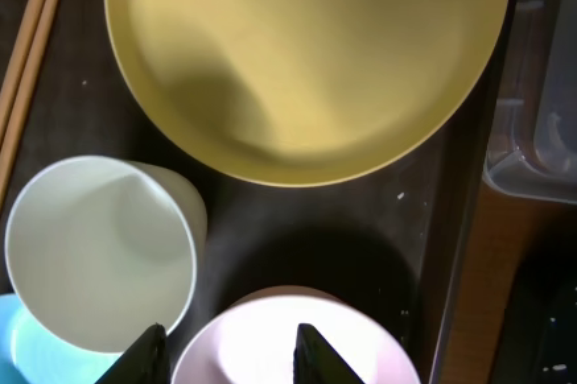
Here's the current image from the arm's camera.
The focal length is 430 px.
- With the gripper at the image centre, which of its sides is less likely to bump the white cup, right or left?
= right
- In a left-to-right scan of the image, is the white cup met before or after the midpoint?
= before
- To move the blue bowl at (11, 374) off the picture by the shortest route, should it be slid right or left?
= left
